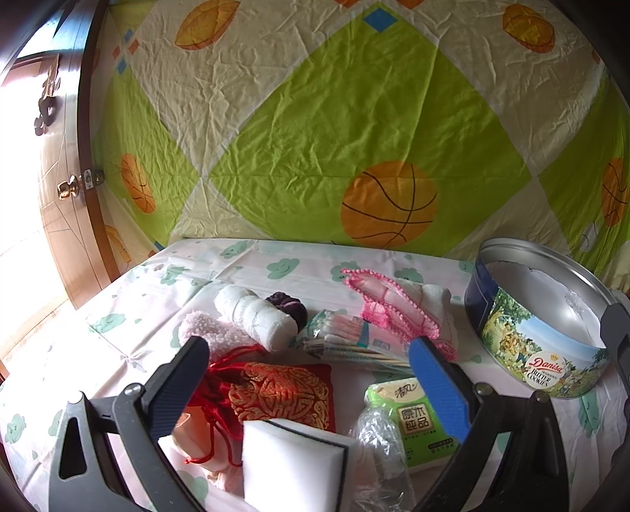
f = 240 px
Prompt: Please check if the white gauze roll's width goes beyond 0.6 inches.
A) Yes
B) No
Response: A)

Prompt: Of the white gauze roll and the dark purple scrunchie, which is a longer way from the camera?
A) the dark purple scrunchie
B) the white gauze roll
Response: A)

